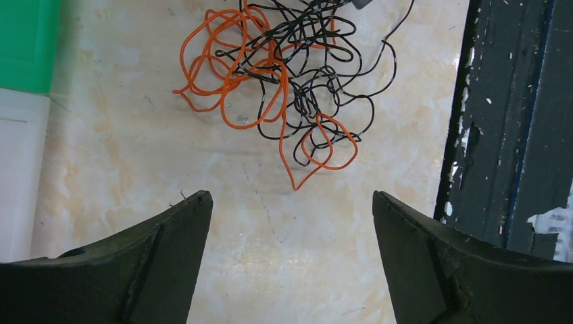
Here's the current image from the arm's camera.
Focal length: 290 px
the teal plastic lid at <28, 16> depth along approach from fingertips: 7 centimeters
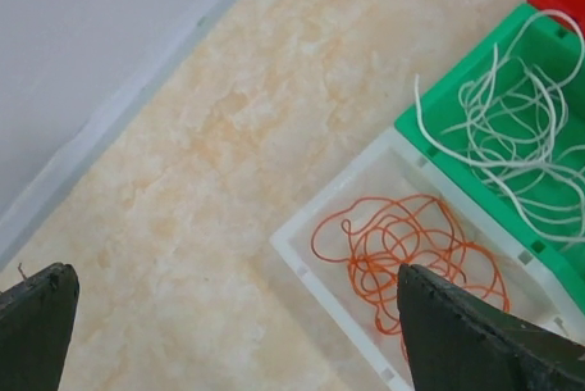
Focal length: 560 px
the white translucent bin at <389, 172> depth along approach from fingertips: 20 centimeters
